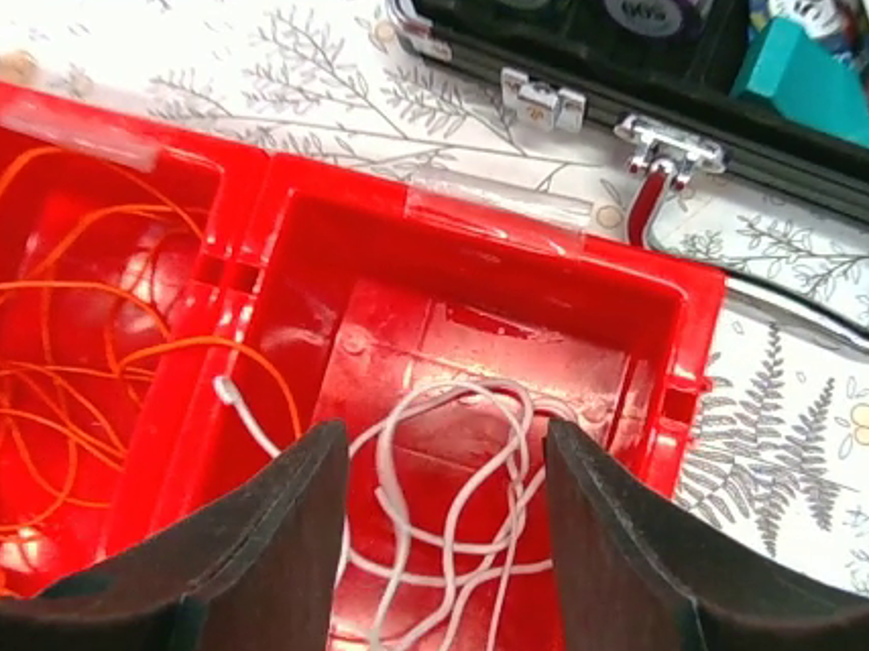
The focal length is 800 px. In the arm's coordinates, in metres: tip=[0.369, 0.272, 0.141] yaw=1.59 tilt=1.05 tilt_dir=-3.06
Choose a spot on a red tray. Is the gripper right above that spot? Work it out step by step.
Red tray: pixel (377, 287)
Where the gripper would land: (487, 457)
Offset right in the image ≈ -0.037 m
Offset up in the image ≈ 0.058 m
Image right, in the arm's axes = (cos(yaw), sin(yaw)) = (cos(1.59), sin(1.59)) = (-0.019, 1.000)
Image up, in the arm's axes = (-sin(yaw), cos(yaw)) = (-1.000, -0.019)
Move = offset right * image right + offset up * image up = -0.037 * (-0.019, 1.000) + 0.058 * (-1.000, -0.019) = (-0.057, -0.038) m
New position = tip + move = (0.369, 0.272) + (-0.057, -0.038) = (0.312, 0.234) m
Length of the move = sqrt((-0.057)^2 + (-0.038)^2) = 0.069 m
Lined up (within 0.02 m)? 0.069 >= 0.02, so no
